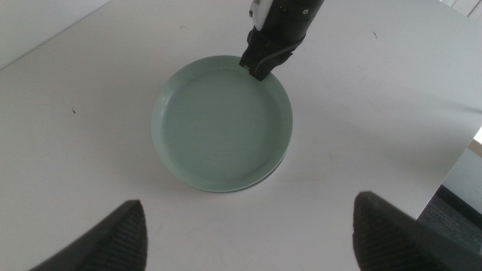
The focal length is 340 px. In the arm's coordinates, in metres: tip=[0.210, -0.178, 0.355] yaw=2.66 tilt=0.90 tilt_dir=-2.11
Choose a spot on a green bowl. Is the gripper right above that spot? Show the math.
Green bowl: pixel (221, 123)
Spot straight below the gripper: below the picture
Gap right in the picture ≈ -0.013 m
Gap up in the picture ≈ 0.208 m
Picture right, in the arm's axes = (cos(yaw), sin(yaw)) = (cos(2.66), sin(2.66)) = (-0.886, 0.463)
Picture up, in the arm's axes = (-sin(yaw), cos(yaw)) = (-0.463, -0.886)
Move = gap right · picture right + gap up · picture up = -0.013 · (-0.886, 0.463) + 0.208 · (-0.463, -0.886) = (-0.085, -0.190) m
Target = tip + move = (0.210, -0.178) + (-0.085, -0.190) = (0.125, -0.368) m
Distance to move = √((-0.085)² + (-0.190)²) = 0.208 m
Lined up (within 0.02 m)? 0.208 ≥ 0.02, so no
